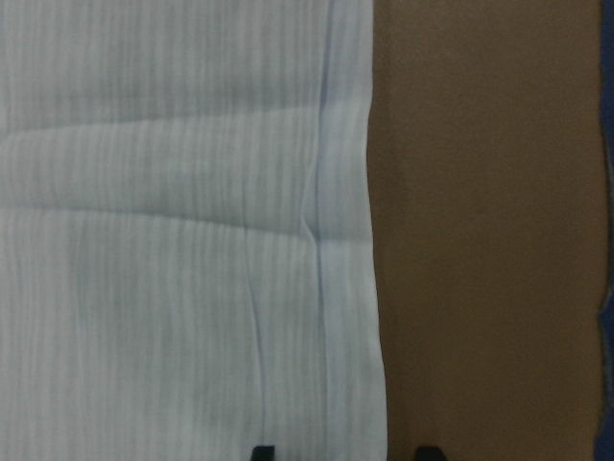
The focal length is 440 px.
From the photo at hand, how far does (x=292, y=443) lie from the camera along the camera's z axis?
151mm

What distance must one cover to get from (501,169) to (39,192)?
15.9 centimetres

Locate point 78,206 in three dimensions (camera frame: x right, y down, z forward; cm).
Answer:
(-8.1, -0.8, 15.5)

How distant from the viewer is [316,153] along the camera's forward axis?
5.87 inches

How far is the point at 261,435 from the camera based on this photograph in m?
0.152

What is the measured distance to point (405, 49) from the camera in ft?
0.487

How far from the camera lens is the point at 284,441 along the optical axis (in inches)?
5.97

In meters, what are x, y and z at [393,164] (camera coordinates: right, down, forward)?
(0.029, -0.022, 0.149)

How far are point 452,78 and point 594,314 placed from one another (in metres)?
0.091

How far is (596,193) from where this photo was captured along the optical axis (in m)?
0.145

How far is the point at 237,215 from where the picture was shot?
0.499ft

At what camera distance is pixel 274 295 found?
0.152 metres

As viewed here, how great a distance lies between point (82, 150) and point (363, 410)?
0.432ft

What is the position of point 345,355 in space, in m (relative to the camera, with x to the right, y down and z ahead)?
(0.013, 0.043, 0.150)

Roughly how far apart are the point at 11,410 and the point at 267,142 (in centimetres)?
13.2

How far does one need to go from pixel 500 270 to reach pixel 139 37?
0.479ft

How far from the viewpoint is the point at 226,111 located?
0.499 ft
